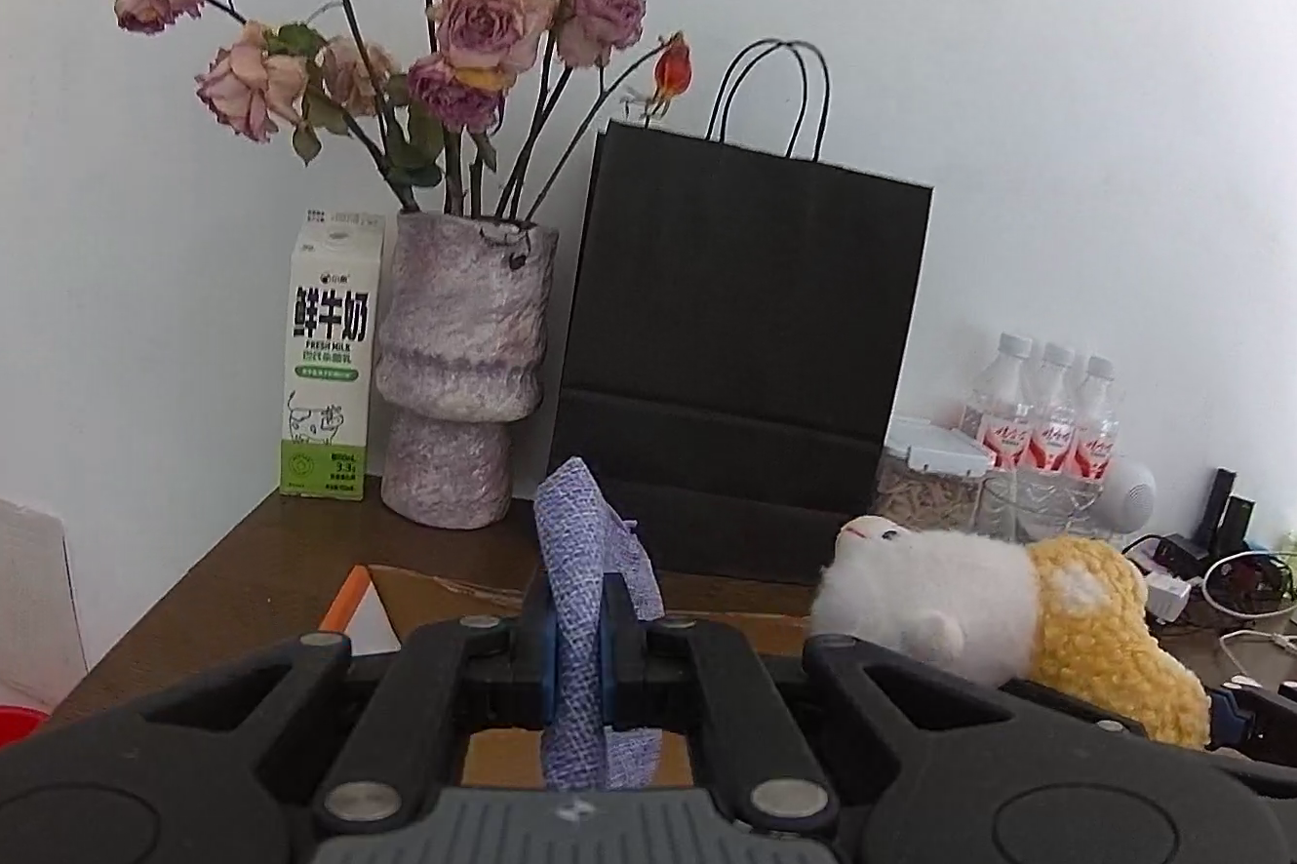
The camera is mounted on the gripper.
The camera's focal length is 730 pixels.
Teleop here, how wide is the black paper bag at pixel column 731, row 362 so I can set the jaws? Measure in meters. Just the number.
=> 0.254
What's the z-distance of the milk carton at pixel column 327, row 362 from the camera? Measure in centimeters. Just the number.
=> 55.6
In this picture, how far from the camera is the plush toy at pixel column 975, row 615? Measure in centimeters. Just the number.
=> 16.7
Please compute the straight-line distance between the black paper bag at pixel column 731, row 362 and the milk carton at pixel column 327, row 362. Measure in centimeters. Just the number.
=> 31.5
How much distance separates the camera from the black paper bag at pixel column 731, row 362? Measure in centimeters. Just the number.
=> 53.3
